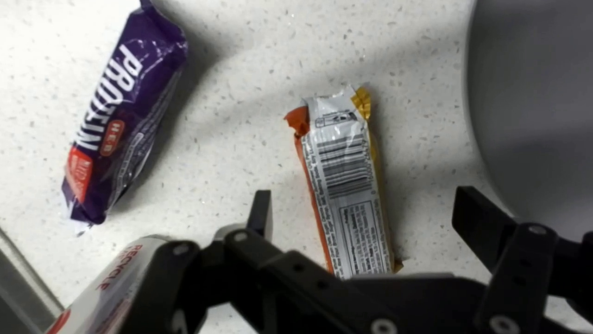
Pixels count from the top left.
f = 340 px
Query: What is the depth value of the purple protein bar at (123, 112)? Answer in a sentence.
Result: Along the camera's viewing axis, the purple protein bar at (123, 112) is 6.7 in out.
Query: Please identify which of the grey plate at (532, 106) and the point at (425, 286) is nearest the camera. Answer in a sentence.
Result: Depth-wise, of the grey plate at (532, 106) and the point at (425, 286), the nearer is the point at (425, 286).
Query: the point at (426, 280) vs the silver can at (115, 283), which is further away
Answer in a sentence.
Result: When the point at (426, 280) and the silver can at (115, 283) are compared by camera distance, the farther is the silver can at (115, 283).
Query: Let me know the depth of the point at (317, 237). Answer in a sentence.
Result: The point at (317, 237) appears at a camera distance of 8.7 in.
